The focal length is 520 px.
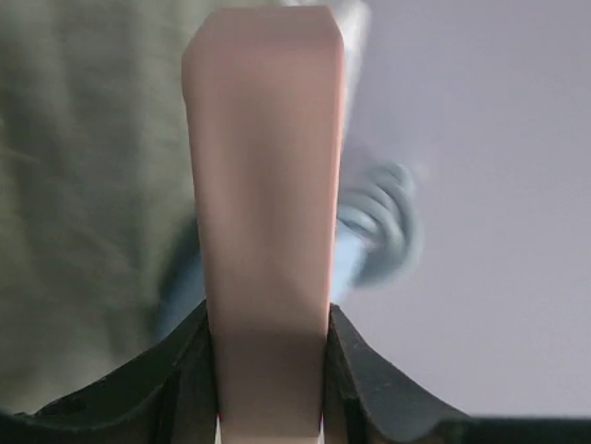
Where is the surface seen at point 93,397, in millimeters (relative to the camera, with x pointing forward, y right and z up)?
(78, -31, -27)

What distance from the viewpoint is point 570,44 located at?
0.253 metres

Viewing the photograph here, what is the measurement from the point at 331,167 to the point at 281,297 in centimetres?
3.1

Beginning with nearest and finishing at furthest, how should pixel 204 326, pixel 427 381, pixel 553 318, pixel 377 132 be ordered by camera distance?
1. pixel 204 326
2. pixel 377 132
3. pixel 553 318
4. pixel 427 381

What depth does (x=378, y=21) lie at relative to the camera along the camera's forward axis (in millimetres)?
279

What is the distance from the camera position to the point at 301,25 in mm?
94

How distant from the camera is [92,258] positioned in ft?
0.499

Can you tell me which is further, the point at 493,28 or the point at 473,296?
the point at 473,296

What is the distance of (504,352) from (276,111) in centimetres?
36.5

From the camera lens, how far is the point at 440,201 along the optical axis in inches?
13.09

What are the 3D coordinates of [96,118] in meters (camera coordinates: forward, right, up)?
(0.136, -0.052, 0.027)

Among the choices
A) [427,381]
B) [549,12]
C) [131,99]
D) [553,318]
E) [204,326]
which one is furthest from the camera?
[427,381]

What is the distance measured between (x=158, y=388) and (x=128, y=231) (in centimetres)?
9.4

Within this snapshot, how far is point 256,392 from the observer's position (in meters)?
0.123

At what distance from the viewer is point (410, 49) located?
282 millimetres

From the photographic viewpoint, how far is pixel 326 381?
11.8 cm

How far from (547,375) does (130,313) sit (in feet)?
1.107

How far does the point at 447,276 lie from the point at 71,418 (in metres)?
0.332

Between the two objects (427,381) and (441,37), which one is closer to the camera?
(441,37)

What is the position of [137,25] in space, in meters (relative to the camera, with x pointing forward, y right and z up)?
(0.141, -0.043, 0.053)

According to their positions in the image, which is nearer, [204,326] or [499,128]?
[204,326]

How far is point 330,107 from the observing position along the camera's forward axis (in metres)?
0.090

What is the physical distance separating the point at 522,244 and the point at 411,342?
0.136 m
